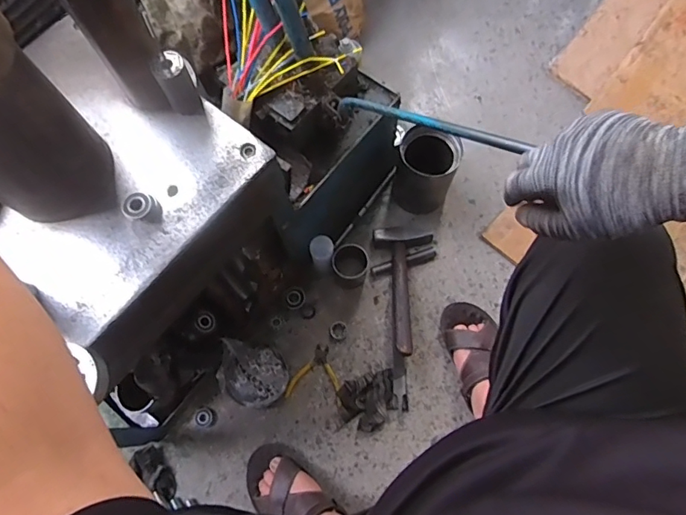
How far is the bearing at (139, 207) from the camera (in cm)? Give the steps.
Opposite edges: (121, 208), (162, 208)
Physical size parallel to the image plane: about 4.8 cm
Apparent size = 162 - 121 = 41 px
Focal length: about 470 px
Distance = focal length * physical size / apparent size = 470 * 4.8 / 41 = 55.0 cm
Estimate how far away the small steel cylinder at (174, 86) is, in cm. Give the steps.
Opposite edges: (161, 51), (197, 115)
Physical size parallel to the image plane: about 8.8 cm
Apparent size = sqrt((197 - 161)^2 + (115 - 51)^2) = 73 px
Distance = focal length * physical size / apparent size = 470 * 8.8 / 73 = 56.7 cm
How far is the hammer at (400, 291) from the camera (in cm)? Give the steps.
Opposite edges: (404, 227), (404, 356)
Physical size parallel to the image plane: about 25.5 cm
Apparent size = 356 - 227 = 129 px
Distance = focal length * physical size / apparent size = 470 * 25.5 / 129 = 92.9 cm
